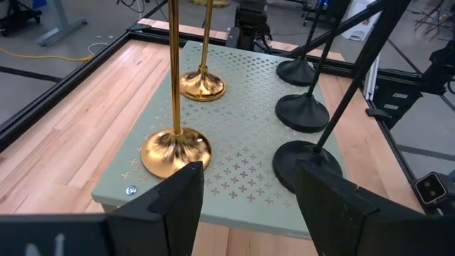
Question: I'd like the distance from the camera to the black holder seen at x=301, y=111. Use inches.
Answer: Around 11.2 in.

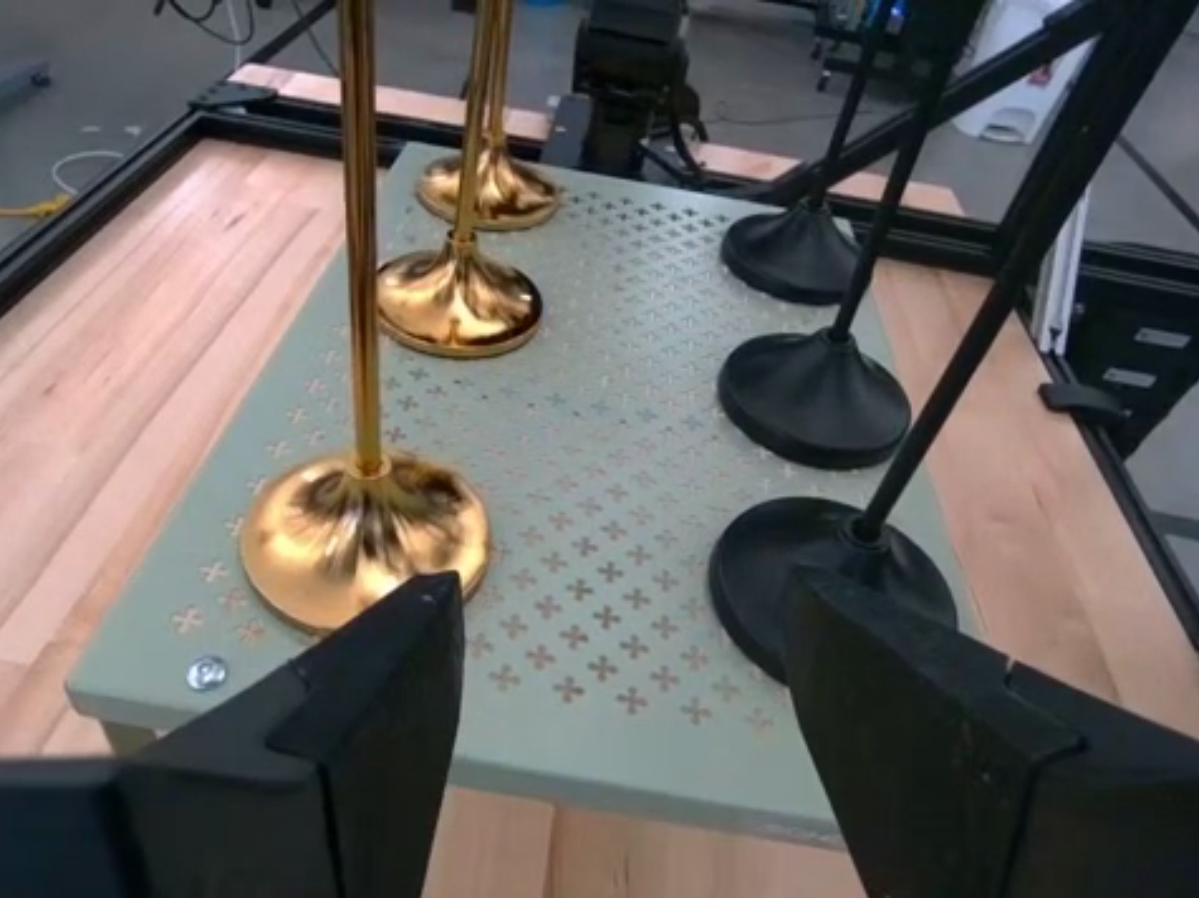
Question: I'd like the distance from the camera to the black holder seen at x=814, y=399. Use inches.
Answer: Around 11.2 in.

